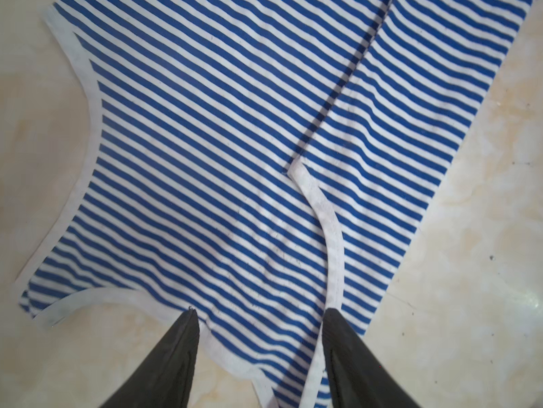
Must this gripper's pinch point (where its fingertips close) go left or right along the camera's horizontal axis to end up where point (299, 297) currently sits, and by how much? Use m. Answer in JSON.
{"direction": "right", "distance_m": 0.029}

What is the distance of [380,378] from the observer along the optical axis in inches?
2.52

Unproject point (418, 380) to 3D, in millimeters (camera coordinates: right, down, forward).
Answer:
(122, 137, 204)

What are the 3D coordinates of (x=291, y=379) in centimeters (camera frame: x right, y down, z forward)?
(1.5, 13.6, 19.6)

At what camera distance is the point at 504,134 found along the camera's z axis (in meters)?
0.192

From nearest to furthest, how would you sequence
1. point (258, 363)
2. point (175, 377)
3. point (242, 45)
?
point (175, 377), point (242, 45), point (258, 363)

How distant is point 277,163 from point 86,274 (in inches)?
6.99

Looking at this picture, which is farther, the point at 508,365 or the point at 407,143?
the point at 508,365

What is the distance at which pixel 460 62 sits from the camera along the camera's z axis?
0.185 meters

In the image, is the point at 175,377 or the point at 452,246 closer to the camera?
the point at 175,377

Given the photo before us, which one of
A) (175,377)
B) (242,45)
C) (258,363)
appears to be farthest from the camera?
(258,363)

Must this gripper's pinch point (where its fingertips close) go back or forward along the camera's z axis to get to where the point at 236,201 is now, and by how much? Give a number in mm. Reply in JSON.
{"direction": "forward", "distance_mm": 86}

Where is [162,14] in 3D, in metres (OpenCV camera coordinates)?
(-0.085, -0.138, 0.167)

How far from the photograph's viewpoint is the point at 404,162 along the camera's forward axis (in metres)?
0.188

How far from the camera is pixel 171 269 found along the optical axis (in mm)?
182

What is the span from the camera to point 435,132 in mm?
188

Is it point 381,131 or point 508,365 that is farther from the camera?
point 508,365

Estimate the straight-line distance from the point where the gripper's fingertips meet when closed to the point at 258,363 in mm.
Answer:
124

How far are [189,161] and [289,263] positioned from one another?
0.111m

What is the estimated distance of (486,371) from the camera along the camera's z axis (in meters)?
0.207

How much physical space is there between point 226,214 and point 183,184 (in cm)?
4.2

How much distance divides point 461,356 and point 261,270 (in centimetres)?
17.9

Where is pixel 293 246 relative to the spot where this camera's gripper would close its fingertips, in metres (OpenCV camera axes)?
(0.024, -0.016, 0.092)

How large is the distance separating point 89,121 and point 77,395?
0.212 m

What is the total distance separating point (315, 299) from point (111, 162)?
0.195 m

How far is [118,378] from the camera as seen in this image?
0.186 meters

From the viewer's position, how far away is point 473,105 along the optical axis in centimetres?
18.8
